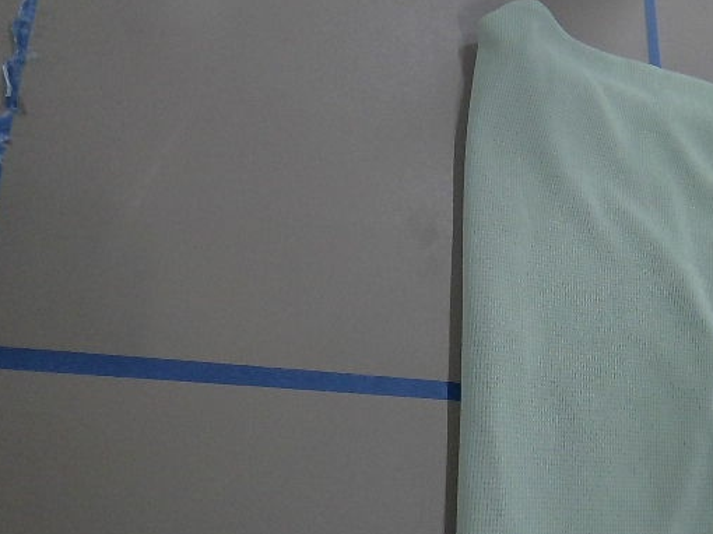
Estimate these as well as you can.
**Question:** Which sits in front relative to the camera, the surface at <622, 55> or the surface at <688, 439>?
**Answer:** For the surface at <622, 55> versus the surface at <688, 439>, closer to the camera is the surface at <688, 439>.

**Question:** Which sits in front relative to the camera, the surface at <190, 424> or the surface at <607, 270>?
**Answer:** For the surface at <190, 424> versus the surface at <607, 270>, closer to the camera is the surface at <190, 424>.

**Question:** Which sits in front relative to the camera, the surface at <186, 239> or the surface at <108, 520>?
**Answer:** For the surface at <186, 239> versus the surface at <108, 520>, closer to the camera is the surface at <108, 520>.

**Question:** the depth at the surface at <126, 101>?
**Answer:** The image puts the surface at <126, 101> at a depth of 337 mm.

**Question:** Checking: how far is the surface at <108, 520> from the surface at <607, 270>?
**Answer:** A straight line from the surface at <108, 520> to the surface at <607, 270> would be 308 mm long.

